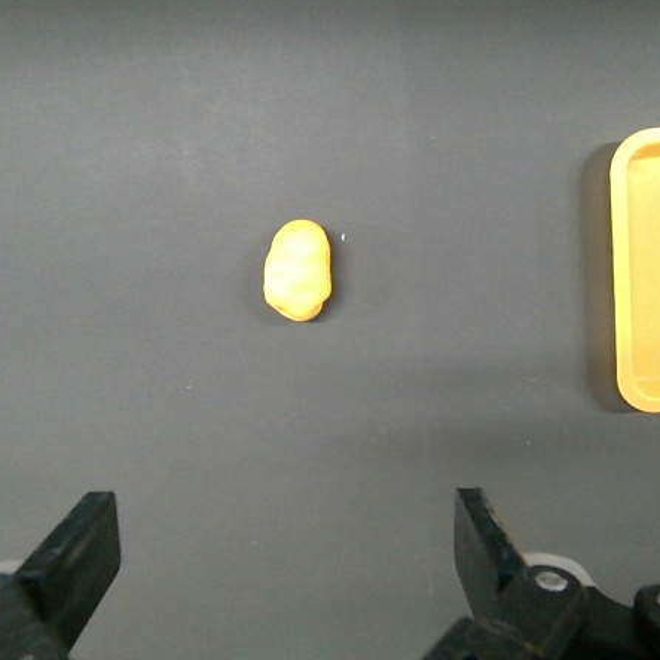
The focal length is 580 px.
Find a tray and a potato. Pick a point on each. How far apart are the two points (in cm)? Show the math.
Tray: pixel (632, 275), depth ≈ 55.2 cm
Potato: pixel (298, 268), depth ≈ 52.7 cm
Gap in the image plane ≈ 32.1 cm
Depth gap = 55.2 − 52.7 = 2.5 cm
Distance = √(gap in the image plane² + depth gap²) = √(32.1² + 2.5²) = 32.2 cm
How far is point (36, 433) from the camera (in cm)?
60.6
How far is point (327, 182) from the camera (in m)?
0.557
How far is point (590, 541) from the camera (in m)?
0.596
